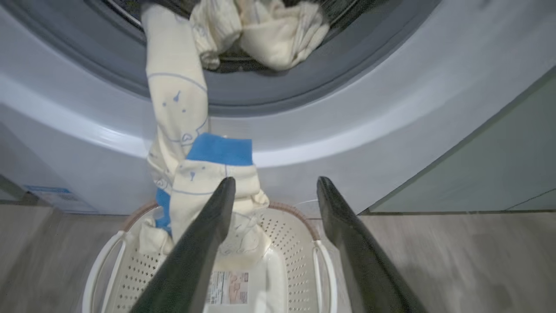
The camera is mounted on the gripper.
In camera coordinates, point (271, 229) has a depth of 15.7 in.
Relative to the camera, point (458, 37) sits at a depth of 6.4 in.
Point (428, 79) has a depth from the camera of 7.6 in.
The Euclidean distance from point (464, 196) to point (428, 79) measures 14.6 in.
